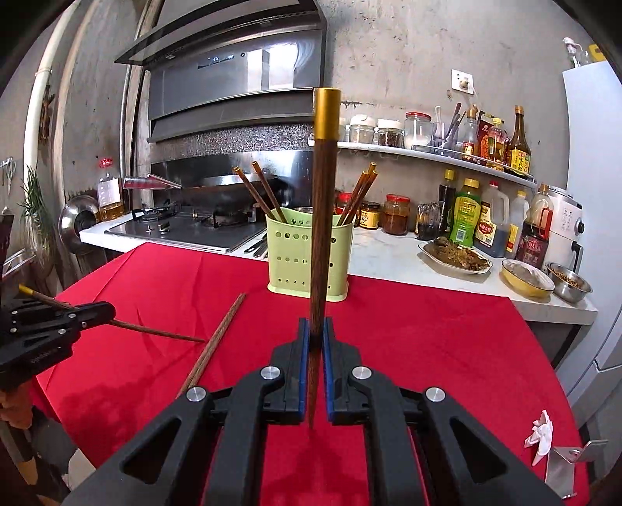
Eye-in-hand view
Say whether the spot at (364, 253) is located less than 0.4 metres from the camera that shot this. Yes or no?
No.

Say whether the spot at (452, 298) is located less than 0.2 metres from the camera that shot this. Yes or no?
No.

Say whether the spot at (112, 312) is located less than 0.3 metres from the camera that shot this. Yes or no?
Yes.

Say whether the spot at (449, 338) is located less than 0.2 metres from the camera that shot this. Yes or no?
No.

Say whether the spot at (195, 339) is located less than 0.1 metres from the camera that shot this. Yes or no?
No.

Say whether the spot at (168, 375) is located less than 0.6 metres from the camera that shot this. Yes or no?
Yes.

